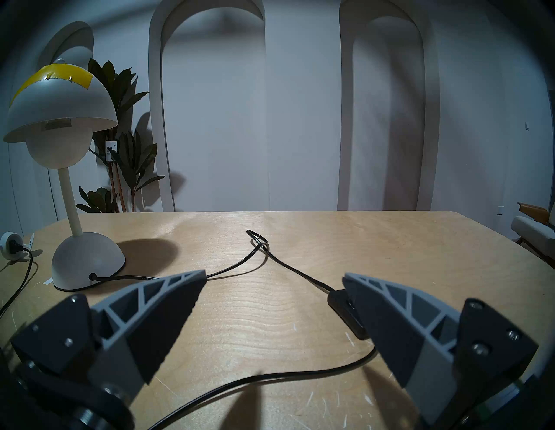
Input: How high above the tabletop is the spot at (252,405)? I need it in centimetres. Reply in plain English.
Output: The spot at (252,405) is 0.0 centimetres above the tabletop.
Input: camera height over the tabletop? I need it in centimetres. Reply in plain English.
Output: The camera is 16.5 centimetres above the tabletop.
